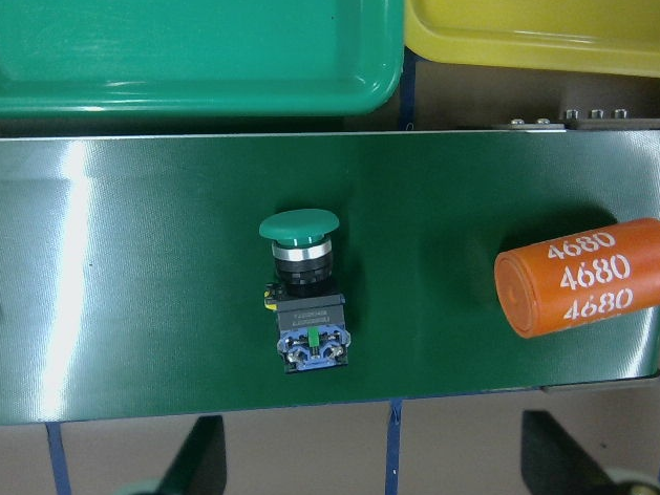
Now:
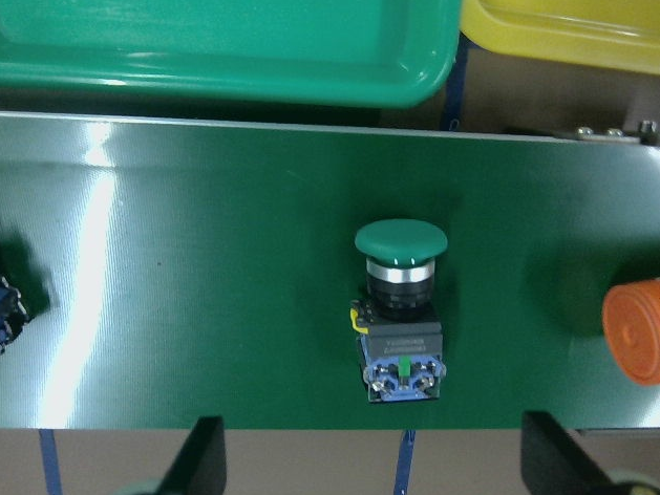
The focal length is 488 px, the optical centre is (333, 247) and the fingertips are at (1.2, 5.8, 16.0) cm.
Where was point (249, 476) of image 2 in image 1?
[242, 464]
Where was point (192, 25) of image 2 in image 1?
[167, 56]
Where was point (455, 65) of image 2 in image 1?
[404, 75]
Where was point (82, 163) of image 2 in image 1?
[62, 176]
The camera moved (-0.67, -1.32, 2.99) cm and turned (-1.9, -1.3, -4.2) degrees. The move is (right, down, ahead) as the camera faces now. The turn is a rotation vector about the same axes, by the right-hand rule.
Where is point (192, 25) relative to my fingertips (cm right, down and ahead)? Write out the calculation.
In image 1: (167, 56)
Lens distortion: small
Corrected for the turn = (167, 56) rotated by (1.9, 1.3, 4.2) degrees = (192, 27)
Disparity in y = 27 - 25 = 2 px, too small to triangulate
Depth by eye ≈ 24.9 cm
Right of the camera = (x - centre x) × depth / focal length = (192 - 333) × 24.9 / 488 = -7.2 cm
Down from the camera = (y - centre y) × depth / focal length = (25 - 247) × 24.9 / 488 = -11.3 cm
Offset = (right, down, depth) - fingertips = (-7.2, -11.3, 24.9) - (1.2, 5.8, 16.0) = (-8.4, -17.1, 8.9) cm
If I closed now, would that point be between the fingertips? no
